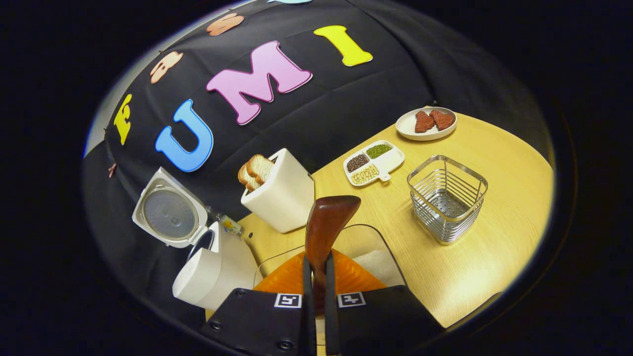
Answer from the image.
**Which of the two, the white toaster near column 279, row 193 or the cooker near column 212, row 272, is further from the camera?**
the white toaster

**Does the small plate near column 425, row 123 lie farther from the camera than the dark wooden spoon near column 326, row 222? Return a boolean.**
true

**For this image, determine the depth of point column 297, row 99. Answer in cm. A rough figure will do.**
54 centimeters

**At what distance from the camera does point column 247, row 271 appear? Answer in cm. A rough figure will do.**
26 centimeters

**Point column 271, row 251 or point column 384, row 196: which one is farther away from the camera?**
point column 271, row 251

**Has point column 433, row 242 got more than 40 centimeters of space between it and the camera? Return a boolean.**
false

